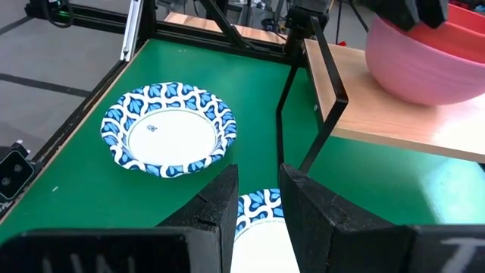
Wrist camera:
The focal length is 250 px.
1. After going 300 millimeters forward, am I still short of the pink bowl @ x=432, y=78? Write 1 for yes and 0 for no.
0
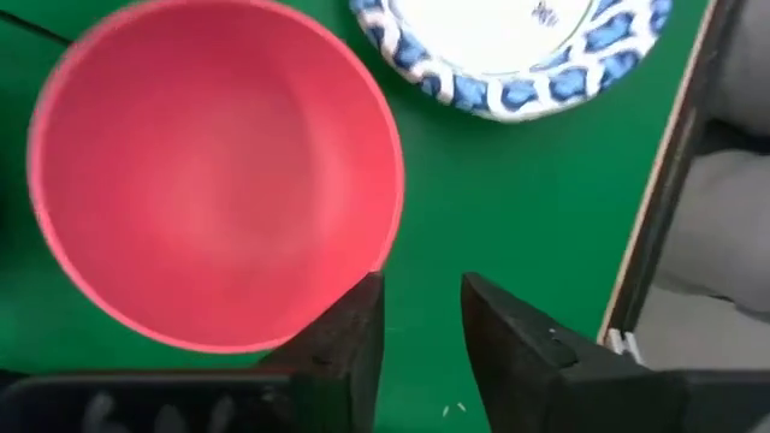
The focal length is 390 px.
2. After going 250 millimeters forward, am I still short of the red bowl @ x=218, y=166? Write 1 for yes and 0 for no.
0
